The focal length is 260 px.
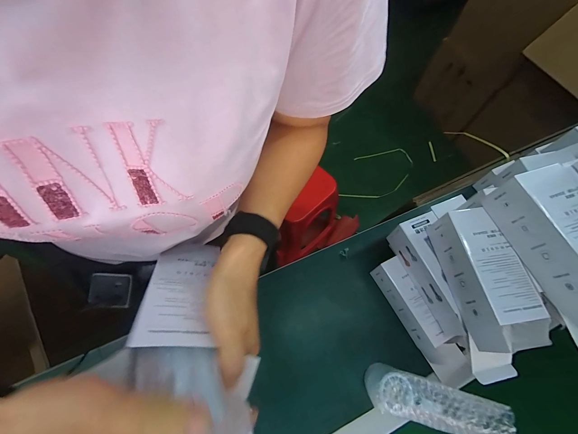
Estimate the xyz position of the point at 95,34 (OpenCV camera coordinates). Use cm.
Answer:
(-9.5, -8.9, 12.6)

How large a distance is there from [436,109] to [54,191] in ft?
6.290

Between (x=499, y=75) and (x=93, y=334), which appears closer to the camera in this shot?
(x=93, y=334)

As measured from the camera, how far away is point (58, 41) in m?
0.125

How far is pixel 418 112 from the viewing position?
5.431 ft

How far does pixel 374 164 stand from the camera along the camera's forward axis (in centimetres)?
174.5

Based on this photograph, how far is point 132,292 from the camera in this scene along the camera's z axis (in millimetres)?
353

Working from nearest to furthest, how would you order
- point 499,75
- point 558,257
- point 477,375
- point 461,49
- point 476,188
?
point 558,257
point 477,375
point 476,188
point 499,75
point 461,49

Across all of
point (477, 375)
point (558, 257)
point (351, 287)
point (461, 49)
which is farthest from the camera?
point (461, 49)

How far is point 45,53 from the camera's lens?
0.127 meters

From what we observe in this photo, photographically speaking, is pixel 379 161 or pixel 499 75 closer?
pixel 499 75

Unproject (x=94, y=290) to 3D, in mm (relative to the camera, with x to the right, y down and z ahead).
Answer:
(-260, 98, 344)

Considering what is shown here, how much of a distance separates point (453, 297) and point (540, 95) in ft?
4.302

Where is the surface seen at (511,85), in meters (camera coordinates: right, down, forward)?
(1.037, -0.614, 1.201)

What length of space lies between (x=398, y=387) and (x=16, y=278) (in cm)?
75.2

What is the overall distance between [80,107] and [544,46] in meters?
1.543

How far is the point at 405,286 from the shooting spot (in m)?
0.475

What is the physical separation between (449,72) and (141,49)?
1888 mm

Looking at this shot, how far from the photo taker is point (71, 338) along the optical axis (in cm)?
55.3

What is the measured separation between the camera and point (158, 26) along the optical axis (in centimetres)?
12.9

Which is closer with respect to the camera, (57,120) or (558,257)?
(57,120)

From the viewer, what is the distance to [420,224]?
454mm

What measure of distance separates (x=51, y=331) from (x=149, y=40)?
0.682 metres
